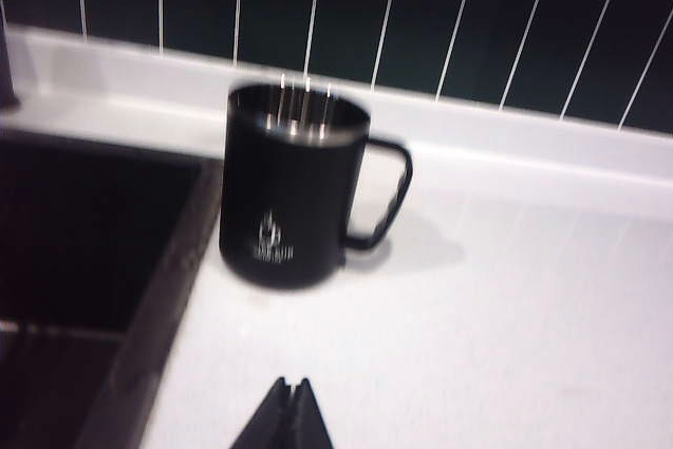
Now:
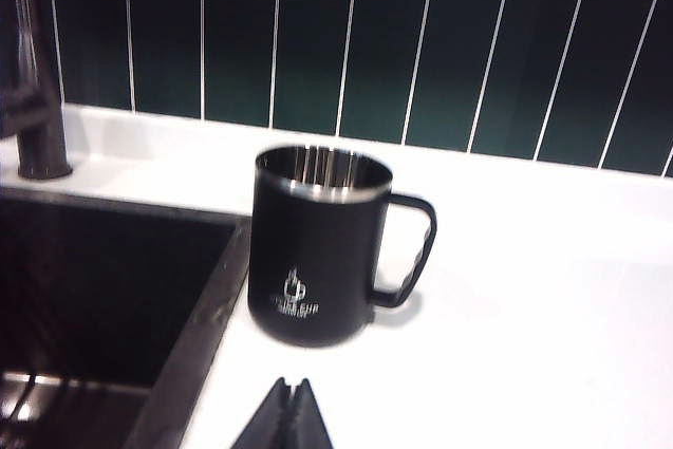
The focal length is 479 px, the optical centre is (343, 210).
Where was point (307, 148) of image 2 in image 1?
[282, 87]
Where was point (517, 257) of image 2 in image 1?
[482, 202]
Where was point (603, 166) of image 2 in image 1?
[567, 114]
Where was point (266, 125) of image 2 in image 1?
[230, 58]
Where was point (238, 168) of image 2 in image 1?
[201, 105]
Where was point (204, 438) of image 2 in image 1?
[182, 379]
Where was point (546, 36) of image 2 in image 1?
out of view
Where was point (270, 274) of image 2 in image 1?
[245, 217]
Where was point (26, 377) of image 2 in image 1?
out of view
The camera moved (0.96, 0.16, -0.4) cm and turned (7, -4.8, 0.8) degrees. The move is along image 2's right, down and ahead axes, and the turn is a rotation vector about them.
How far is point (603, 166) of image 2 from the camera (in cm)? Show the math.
Match in image 1: (567, 114)
Lens distortion: small
Corrected for the turn = (567, 114) rotated by (-7, 4.8, -0.8) degrees = (612, 167)
Disparity in x = 612 - 603 = 9 px, too small to triangulate
Depth ≈ 56.2 cm
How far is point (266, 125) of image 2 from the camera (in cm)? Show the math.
Match in image 1: (230, 58)
Lens distortion: small
Corrected for the turn = (230, 58) rotated by (-7, 4.8, -0.8) degrees = (273, 123)
Disparity in x = 273 - 266 = 7 px, too small to triangulate
Depth ≈ 55.4 cm
